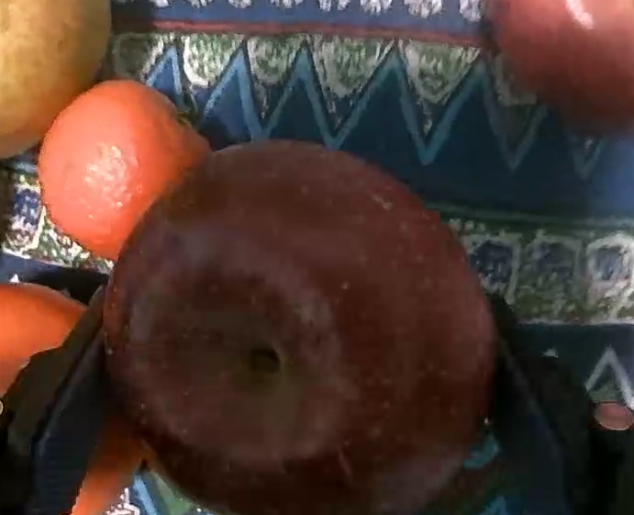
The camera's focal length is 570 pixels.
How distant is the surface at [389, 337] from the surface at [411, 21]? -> around 116 mm
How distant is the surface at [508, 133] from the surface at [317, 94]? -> around 57 mm
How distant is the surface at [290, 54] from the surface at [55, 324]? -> around 101 mm
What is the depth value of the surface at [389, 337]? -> around 75 mm
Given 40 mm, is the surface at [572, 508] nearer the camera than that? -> no
